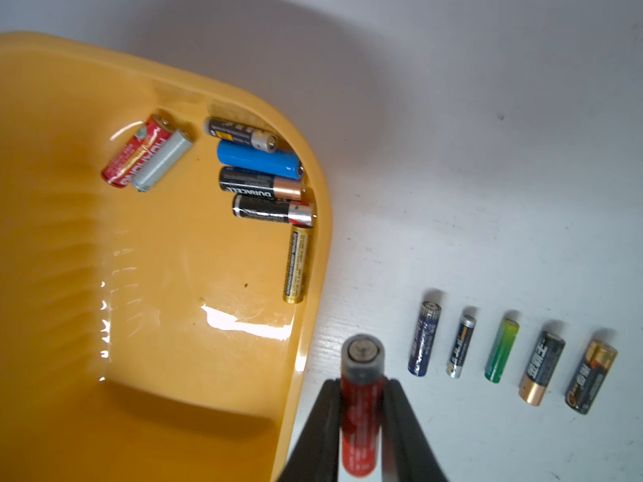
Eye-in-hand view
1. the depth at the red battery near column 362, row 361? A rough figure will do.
About 8 centimetres
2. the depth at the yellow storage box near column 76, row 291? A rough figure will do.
About 17 centimetres
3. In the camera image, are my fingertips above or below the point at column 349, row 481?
Above
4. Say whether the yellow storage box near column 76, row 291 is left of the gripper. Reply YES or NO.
YES
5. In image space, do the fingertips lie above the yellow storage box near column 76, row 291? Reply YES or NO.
NO
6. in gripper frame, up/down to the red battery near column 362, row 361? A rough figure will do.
Up: 2 centimetres
